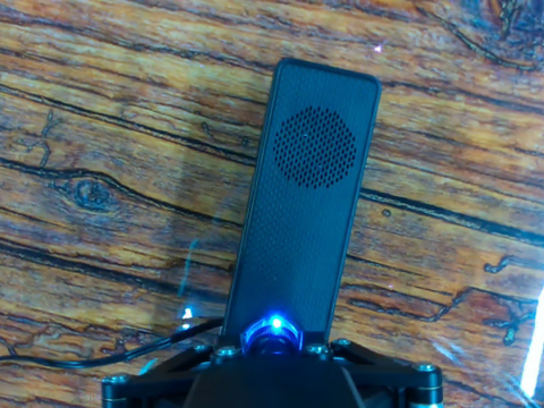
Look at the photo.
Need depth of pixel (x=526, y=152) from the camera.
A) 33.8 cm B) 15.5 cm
A
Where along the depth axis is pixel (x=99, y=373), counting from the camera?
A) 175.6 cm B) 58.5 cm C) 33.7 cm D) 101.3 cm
C
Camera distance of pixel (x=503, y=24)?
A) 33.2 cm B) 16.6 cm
A
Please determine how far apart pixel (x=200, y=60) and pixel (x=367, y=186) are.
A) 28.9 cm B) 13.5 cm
B
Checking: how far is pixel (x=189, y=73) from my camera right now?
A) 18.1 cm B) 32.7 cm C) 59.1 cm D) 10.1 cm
B
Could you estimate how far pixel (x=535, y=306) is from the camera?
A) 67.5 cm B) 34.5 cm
B
